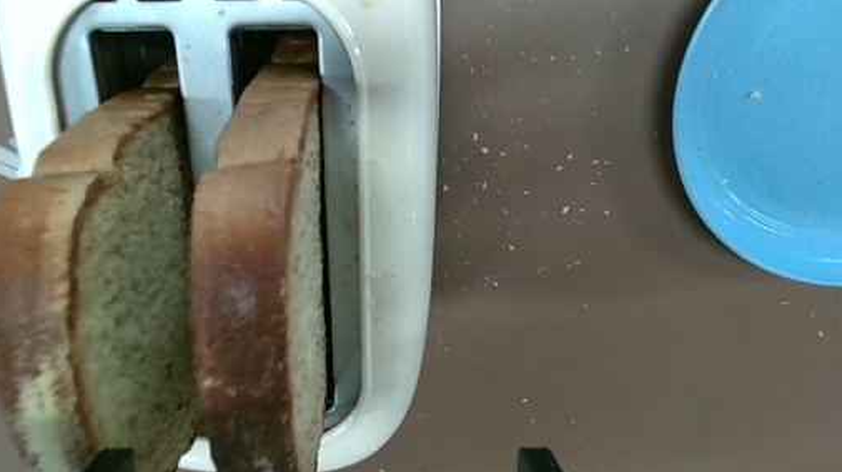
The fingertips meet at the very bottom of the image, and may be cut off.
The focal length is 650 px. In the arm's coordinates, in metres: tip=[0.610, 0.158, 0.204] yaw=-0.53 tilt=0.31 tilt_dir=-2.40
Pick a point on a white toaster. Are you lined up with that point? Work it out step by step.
White toaster: at (383, 62)
Where the gripper would land: (352, 349)
Error right in the image ≈ 0.012 m
Error up in the image ≈ 0.093 m
Image right, in the arm's axes = (cos(yaw), sin(yaw)) = (cos(-0.53), sin(-0.53)) = (0.863, -0.506)
Image up, in the arm's axes = (-sin(yaw), cos(yaw)) = (0.506, 0.863)
Move = error right × image right + error up × image up = 0.012 × (0.863, -0.506) + 0.093 × (0.506, 0.863) = (0.057, 0.074) m
Goal = tip + move = (0.610, 0.158) + (0.057, 0.074) = (0.667, 0.232) m
Length of the move = √(0.057² + 0.074²) = 0.093 m
Lined up (within 0.02 m)? 0.093 ≥ 0.02, so no
